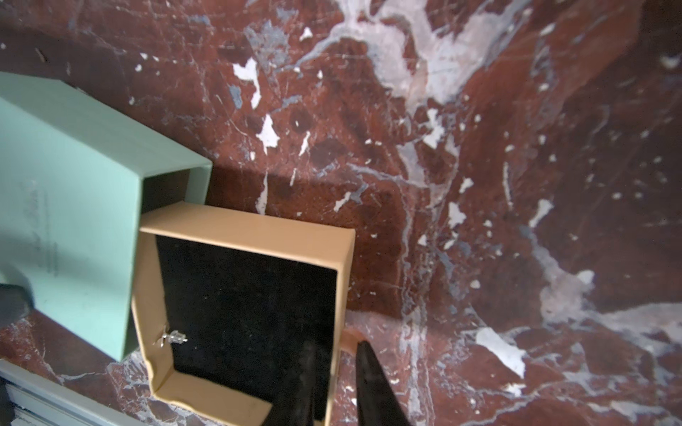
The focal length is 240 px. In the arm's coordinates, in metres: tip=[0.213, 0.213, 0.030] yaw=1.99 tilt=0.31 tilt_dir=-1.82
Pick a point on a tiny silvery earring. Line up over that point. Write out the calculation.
Tiny silvery earring: pixel (172, 337)
Where the gripper would land: (334, 351)
Error right in the image: about -0.081 m
Error up in the image: about -0.011 m, ignoring height (the point only appears above the landing spot because of the viewpoint)
Image right, in the arm's axes = (cos(yaw), sin(yaw)) = (cos(1.99), sin(1.99)) = (-0.407, 0.913)
Image up, in the arm's axes = (-sin(yaw), cos(yaw)) = (-0.913, -0.407)
Move = error right * image right + error up * image up = -0.081 * (-0.407, 0.913) + (-0.011) * (-0.913, -0.407) = (0.043, -0.069) m
Target = tip + move = (0.213, 0.213) + (0.043, -0.069) = (0.256, 0.144) m
Length of the move = sqrt(0.043^2 + (-0.069)^2) = 0.081 m
Lined up already (within 0.02 m)? 0.081 >= 0.02, so no
